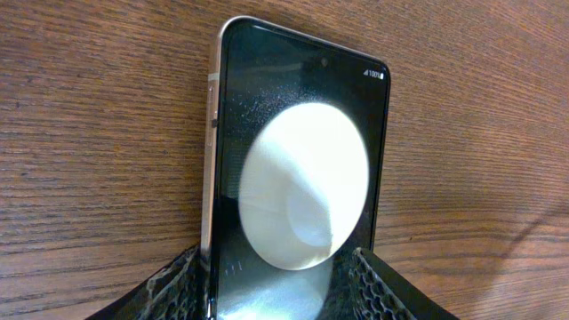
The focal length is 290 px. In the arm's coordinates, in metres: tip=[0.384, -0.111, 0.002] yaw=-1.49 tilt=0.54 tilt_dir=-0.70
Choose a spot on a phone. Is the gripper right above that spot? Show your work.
Phone: pixel (299, 89)
Where the gripper would land: (281, 262)
Error right in the picture ≈ 0.005 m
Error up in the picture ≈ 0.056 m
Picture right, in the arm's axes = (cos(yaw), sin(yaw)) = (cos(-1.49), sin(-1.49)) = (0.081, -0.997)
Picture up, in the arm's axes = (-sin(yaw), cos(yaw)) = (0.997, 0.081)
Move = error right × picture right + error up × picture up = 0.005 × (0.081, -0.997) + 0.056 × (0.997, 0.081) = (0.056, 0.000) m
Goal = tip + move = (0.384, -0.111) + (0.056, 0.000) = (0.440, -0.111) m
Length of the move = √(0.056² + 0.000²) = 0.056 m
Lined up (within 0.02 m)? 0.056 ≥ 0.02, so no
